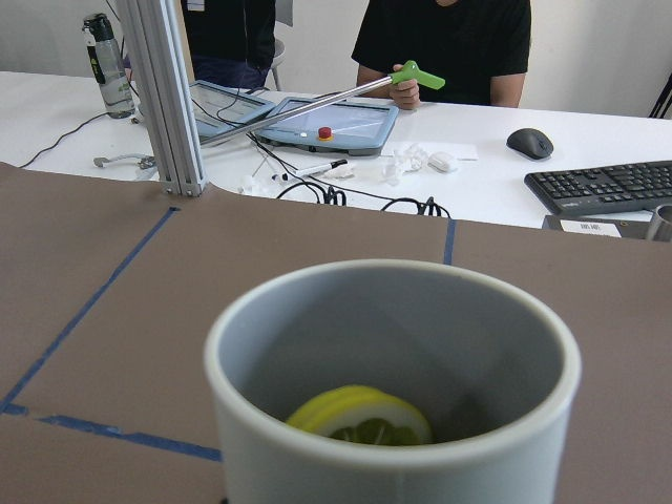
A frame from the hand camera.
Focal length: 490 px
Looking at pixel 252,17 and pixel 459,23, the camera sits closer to pixel 459,23.
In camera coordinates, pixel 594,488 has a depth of 389 mm.
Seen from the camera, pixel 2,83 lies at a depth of 1448 mm.
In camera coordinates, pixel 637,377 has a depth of 474 mm.
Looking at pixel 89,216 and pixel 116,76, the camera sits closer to pixel 89,216.
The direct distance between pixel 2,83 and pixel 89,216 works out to 1085 mm.
